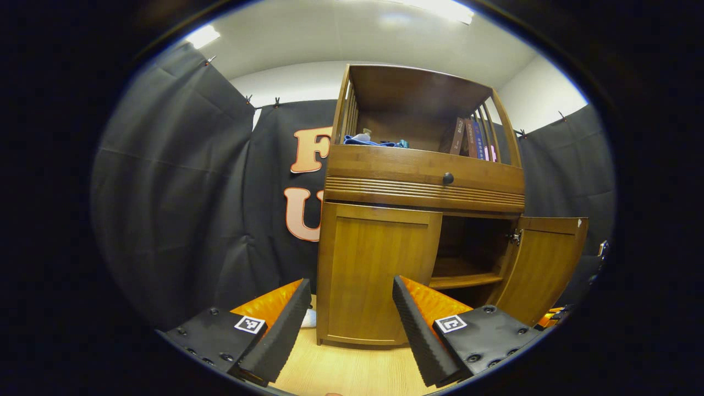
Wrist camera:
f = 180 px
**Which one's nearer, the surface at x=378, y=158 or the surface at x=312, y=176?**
the surface at x=378, y=158

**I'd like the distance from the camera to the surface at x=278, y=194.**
98.3 cm

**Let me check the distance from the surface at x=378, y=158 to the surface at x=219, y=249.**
94.3 cm

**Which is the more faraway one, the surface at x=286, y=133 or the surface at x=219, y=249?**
the surface at x=286, y=133

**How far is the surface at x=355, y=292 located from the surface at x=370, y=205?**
25.3 cm

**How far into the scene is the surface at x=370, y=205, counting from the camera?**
39.0 cm

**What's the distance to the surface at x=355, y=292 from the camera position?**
38.4 cm

